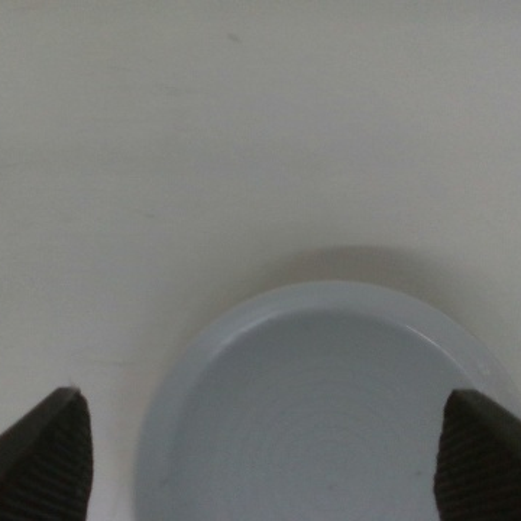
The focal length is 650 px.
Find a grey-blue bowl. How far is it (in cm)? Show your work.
Pixel: (327, 398)
Edges: (152, 400), (518, 400)
Apparent span = 518 − 152 = 366 px
Physical span ≈ 17.0 cm
Depth = focal length × physical span ÷ apparent span = 650 × 17.0 ÷ 366 = 30.2 cm
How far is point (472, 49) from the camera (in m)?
0.347
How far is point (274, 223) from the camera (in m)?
0.337
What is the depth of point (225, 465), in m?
0.314
